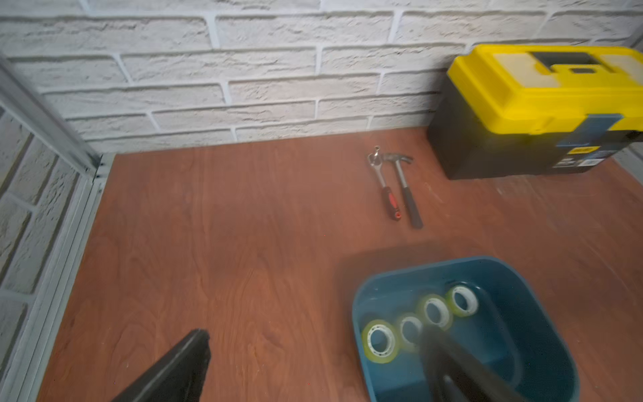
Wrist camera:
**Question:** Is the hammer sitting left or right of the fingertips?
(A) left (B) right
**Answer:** B

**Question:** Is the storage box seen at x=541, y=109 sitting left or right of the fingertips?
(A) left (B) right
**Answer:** B

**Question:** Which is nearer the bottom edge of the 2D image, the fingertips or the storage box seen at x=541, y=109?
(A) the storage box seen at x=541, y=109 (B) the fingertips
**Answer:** B

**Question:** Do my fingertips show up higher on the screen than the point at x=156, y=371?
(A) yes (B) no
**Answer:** A

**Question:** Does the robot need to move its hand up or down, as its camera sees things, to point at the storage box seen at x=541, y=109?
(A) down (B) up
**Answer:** B

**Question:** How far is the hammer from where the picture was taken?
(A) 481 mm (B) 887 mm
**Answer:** A

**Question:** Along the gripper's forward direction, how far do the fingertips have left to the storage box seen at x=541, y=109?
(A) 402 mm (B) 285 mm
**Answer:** B

